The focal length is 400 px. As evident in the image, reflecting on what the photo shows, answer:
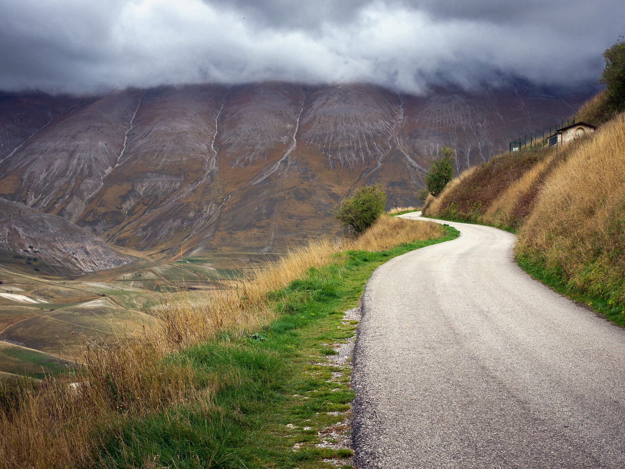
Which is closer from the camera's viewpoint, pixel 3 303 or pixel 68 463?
pixel 68 463

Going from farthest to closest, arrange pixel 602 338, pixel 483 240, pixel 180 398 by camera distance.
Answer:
1. pixel 483 240
2. pixel 602 338
3. pixel 180 398

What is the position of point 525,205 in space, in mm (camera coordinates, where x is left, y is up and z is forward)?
(-14808, 2036, 26483)

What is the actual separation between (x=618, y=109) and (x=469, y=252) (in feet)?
88.3

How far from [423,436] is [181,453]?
211 centimetres

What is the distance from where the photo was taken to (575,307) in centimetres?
758

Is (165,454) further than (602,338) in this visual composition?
No

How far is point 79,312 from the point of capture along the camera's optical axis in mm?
43555

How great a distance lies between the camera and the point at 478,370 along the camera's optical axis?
4793 mm

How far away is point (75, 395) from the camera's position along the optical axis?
5.02 m

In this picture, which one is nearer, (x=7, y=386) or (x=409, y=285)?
(x=7, y=386)

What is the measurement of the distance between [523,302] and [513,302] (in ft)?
0.62

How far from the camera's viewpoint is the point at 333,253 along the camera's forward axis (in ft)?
59.1

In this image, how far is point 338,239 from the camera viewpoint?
119 ft

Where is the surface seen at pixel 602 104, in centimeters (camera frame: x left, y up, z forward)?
(-2901, 1294, 3766)

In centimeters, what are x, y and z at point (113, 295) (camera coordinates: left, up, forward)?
(2826, -880, 5900)

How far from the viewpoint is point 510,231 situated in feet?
84.9

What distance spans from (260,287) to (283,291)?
853 millimetres

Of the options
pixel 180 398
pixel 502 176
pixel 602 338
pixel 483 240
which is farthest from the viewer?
pixel 502 176

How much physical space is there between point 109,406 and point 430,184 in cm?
5409

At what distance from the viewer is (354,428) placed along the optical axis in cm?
374

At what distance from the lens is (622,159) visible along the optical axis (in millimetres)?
10276

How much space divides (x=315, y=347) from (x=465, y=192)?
133 feet
